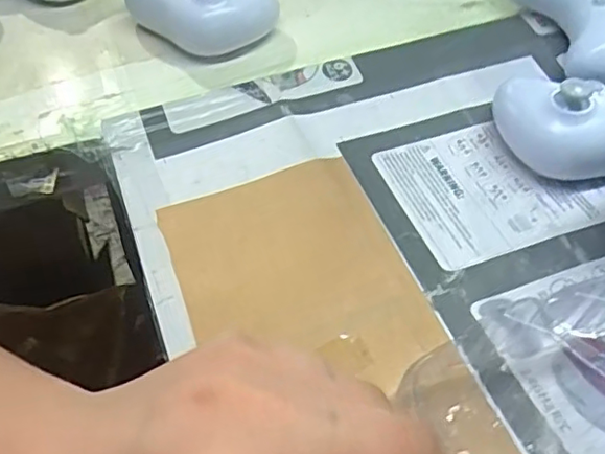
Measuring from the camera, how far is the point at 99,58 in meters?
0.44

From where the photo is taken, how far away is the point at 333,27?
0.46 meters

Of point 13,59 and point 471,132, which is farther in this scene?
point 13,59

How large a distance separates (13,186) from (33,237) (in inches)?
34.02

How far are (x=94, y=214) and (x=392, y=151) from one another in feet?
3.80

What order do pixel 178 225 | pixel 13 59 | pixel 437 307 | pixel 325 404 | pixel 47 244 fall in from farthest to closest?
pixel 47 244 > pixel 13 59 > pixel 178 225 > pixel 437 307 > pixel 325 404

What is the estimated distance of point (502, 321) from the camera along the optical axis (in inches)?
12.36

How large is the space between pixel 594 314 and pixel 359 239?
11.6 cm

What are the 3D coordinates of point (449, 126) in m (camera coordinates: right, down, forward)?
(0.090, -0.062, 0.404)

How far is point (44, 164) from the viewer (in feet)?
1.29

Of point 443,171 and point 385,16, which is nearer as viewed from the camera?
point 443,171

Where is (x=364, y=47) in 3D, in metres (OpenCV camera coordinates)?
(0.042, -0.122, 0.442)

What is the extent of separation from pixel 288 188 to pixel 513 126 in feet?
0.45

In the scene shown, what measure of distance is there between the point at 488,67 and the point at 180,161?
0.21 meters

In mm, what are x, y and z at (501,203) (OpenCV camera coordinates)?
(109, -13, 366)

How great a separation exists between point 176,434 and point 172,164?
0.26 metres

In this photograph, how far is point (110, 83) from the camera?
42.4 cm

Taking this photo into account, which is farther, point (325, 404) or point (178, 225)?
point (178, 225)

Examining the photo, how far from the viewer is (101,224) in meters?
1.40

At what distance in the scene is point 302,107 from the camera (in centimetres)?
40.7

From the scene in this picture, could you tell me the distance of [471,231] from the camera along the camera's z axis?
353 millimetres

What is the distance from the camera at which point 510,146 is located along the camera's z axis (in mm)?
392

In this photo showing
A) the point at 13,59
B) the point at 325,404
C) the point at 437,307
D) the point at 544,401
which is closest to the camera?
the point at 325,404
